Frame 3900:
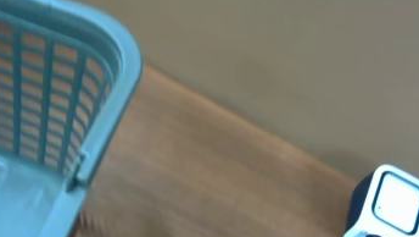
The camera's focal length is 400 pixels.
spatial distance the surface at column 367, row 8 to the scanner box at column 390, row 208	11.4 inches
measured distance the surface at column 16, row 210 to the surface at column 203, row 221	10.3 inches
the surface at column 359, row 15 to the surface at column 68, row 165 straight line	17.4 inches
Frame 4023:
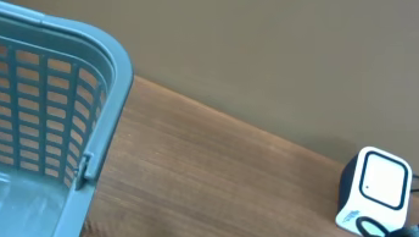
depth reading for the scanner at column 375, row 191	25.4 inches
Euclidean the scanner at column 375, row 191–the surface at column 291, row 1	12.5 inches
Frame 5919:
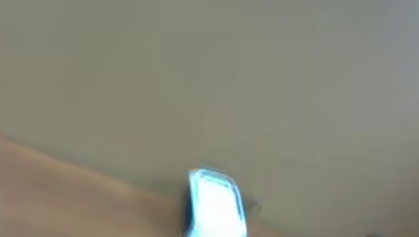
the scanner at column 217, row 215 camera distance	25.4 inches
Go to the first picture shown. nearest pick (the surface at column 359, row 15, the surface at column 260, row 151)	the surface at column 359, row 15
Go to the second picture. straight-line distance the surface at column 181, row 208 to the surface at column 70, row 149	8.0 inches
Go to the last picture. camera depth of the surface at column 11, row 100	25.5 inches
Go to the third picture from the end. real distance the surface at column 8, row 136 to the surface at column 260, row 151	16.2 inches
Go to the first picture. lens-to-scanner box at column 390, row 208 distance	24.3 inches
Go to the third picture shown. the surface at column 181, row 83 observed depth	27.5 inches
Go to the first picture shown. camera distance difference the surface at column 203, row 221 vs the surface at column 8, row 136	4.1 inches
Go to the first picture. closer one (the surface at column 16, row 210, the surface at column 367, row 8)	the surface at column 16, row 210
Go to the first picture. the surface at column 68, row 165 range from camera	19.3 inches
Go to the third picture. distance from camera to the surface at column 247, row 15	26.5 inches
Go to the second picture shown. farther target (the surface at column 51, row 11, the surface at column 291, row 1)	the surface at column 51, row 11
